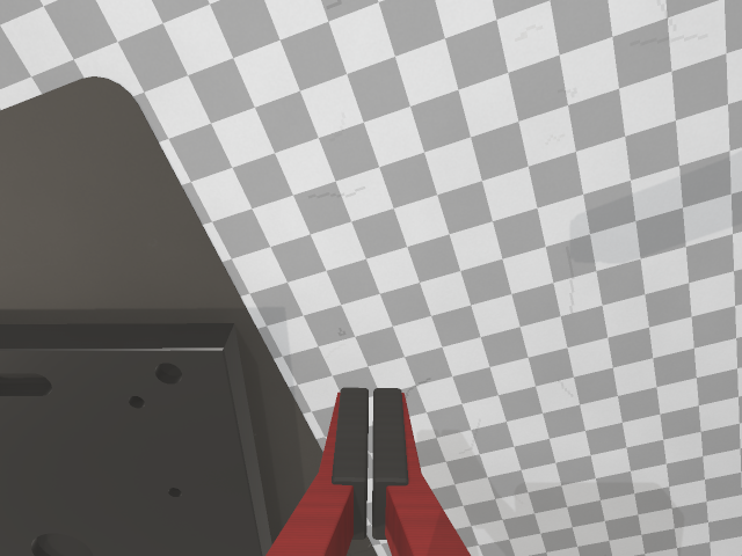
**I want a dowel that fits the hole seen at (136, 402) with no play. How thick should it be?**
About 5 millimeters

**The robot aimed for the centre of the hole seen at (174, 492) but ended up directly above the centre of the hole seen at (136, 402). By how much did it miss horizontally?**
About 42 millimeters

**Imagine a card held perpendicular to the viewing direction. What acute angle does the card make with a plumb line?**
About 61 deg

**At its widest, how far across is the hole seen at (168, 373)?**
About 8 millimeters

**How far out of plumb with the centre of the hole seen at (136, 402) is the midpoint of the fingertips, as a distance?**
About 81 millimeters

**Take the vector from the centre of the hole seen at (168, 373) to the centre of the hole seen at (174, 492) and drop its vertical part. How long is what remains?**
About 54 millimeters

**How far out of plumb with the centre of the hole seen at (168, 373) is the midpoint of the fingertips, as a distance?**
About 65 millimeters

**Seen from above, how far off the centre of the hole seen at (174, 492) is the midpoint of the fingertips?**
About 100 millimeters

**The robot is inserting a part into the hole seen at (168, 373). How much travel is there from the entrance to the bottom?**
About 4 millimeters

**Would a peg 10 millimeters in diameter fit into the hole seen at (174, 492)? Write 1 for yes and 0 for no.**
0

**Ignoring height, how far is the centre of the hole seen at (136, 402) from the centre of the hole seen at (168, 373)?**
About 17 millimeters

